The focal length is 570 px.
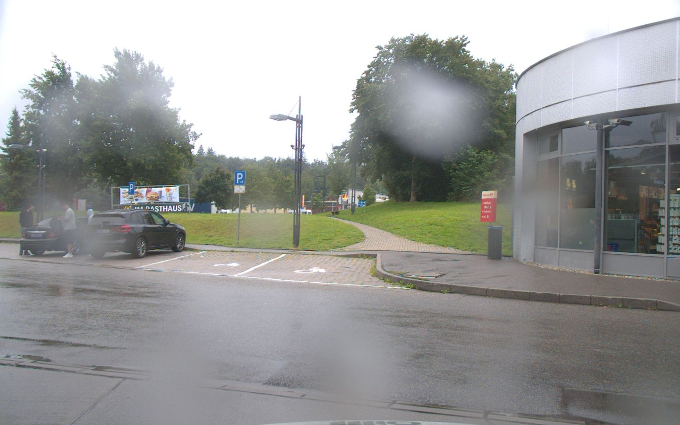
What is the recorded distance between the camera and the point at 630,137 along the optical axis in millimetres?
16614

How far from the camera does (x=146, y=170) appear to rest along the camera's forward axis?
57.4m

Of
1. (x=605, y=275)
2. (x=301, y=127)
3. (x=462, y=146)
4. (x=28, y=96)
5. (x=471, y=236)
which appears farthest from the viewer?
(x=28, y=96)

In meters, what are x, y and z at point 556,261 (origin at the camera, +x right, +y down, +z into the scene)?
(5.76, 1.37, 15.64)

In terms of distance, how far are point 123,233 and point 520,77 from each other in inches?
546

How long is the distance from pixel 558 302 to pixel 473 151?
31.7 metres

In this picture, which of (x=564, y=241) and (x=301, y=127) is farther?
(x=301, y=127)

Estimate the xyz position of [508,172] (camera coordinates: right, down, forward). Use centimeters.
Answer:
(1160, -248, 4066)

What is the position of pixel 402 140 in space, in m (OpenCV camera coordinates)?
(4.57, -5.27, 45.72)

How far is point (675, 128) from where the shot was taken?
1515cm

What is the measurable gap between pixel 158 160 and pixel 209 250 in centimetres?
3077

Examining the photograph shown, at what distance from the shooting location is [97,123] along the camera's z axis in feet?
163

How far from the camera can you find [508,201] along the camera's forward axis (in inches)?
1534

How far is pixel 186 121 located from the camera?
54197 millimetres

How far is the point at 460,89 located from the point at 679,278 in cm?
3653

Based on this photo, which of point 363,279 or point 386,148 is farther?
point 386,148

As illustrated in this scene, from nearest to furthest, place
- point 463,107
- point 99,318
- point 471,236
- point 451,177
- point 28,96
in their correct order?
1. point 99,318
2. point 471,236
3. point 463,107
4. point 451,177
5. point 28,96

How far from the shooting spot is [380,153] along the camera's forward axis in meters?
49.5

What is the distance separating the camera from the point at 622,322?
27.3 ft

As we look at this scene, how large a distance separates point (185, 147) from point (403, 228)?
30.6 metres

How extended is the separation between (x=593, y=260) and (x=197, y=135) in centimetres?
4572

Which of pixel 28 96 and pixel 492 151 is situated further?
pixel 28 96

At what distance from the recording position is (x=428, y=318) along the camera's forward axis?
334 inches
